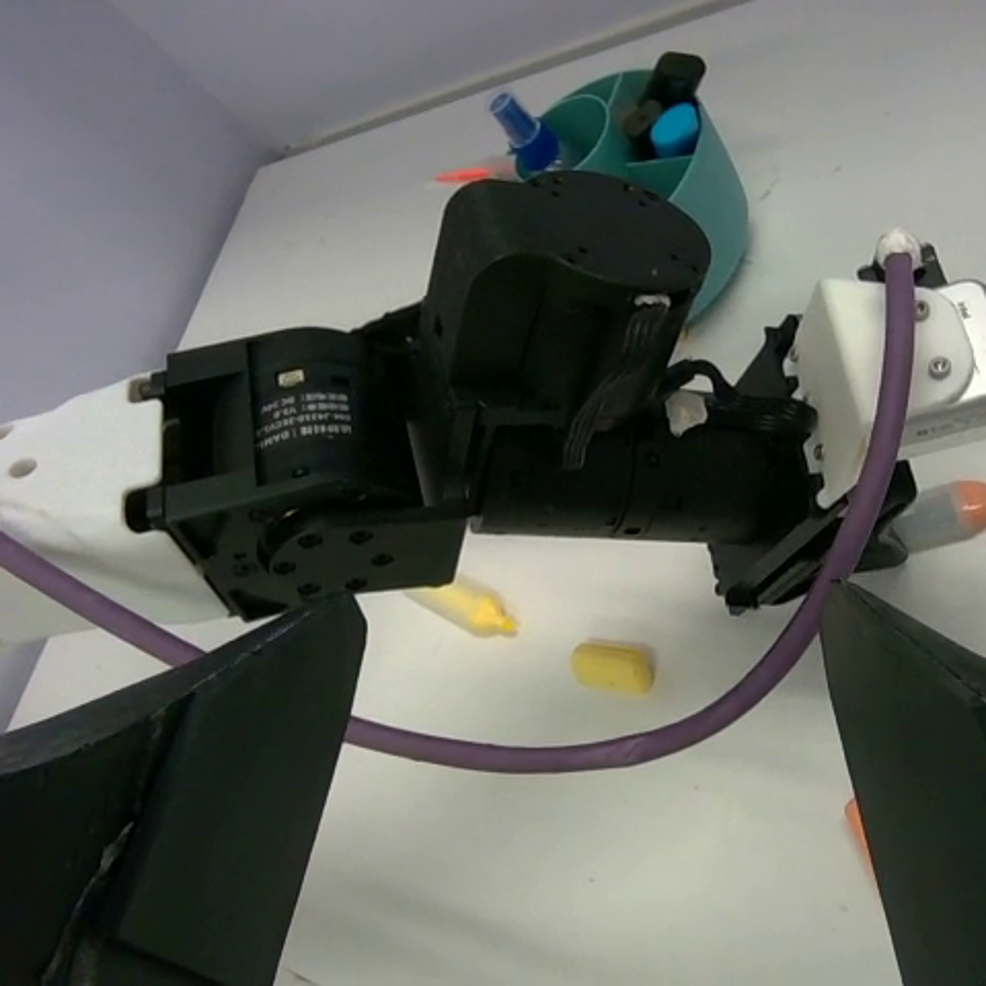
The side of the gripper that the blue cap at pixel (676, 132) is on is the right.
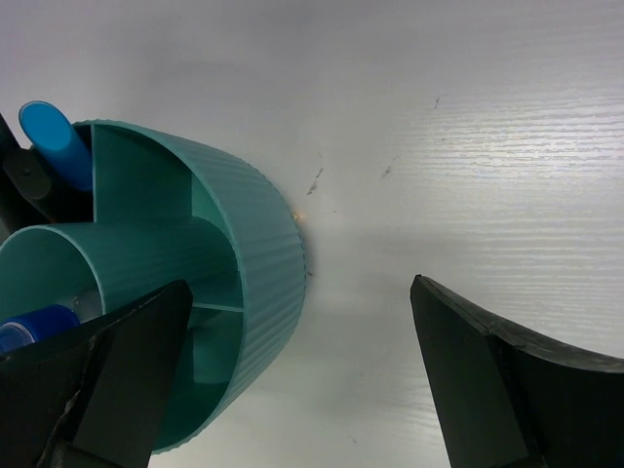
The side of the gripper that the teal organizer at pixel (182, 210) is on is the left.
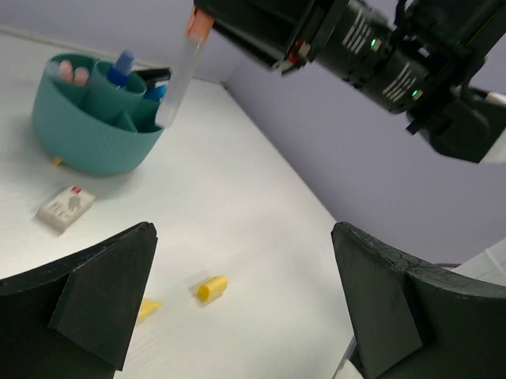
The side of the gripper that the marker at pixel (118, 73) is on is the left.
